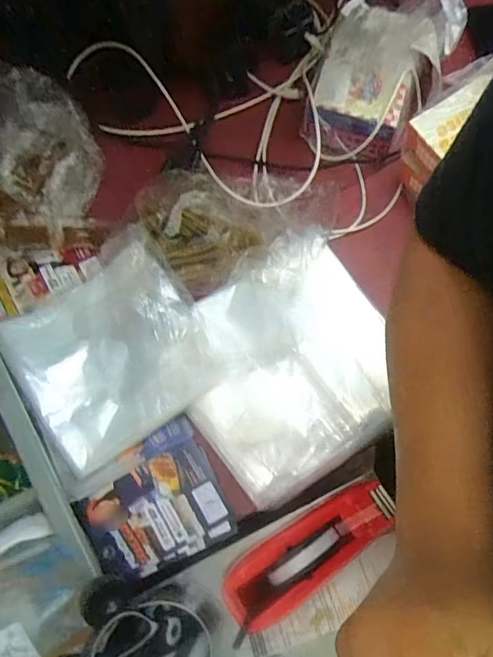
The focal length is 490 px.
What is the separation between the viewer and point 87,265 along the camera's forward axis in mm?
638

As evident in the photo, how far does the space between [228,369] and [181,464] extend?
0.392 ft

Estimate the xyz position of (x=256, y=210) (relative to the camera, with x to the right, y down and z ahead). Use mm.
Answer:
(15, -141, 647)

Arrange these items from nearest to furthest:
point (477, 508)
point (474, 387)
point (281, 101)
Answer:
point (477, 508) < point (474, 387) < point (281, 101)

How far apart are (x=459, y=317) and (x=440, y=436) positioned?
3.04 inches

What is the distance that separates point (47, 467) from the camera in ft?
1.577

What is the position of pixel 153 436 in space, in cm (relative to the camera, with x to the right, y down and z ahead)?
(-10.4, 12.4, 55.8)

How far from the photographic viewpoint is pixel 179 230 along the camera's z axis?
0.624 m

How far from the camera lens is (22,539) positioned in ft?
1.552

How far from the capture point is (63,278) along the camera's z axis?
2.106ft

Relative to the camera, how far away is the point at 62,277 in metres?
0.643

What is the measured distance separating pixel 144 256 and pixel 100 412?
7.20 inches

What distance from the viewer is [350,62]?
26.47 inches

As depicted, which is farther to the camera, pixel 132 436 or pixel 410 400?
pixel 132 436

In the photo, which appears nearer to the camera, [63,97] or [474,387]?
[474,387]

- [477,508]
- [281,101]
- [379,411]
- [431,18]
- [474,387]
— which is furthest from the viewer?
[281,101]

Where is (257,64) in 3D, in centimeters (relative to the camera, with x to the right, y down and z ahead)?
(2.0, -35.1, 74.8)

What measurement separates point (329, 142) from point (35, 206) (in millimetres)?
379

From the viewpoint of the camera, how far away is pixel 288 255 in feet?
1.895

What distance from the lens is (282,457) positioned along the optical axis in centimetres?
51.9

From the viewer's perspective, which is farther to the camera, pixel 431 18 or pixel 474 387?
pixel 431 18

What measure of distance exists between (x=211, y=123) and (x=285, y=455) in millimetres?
460

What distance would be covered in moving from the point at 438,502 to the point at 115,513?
38.6 centimetres
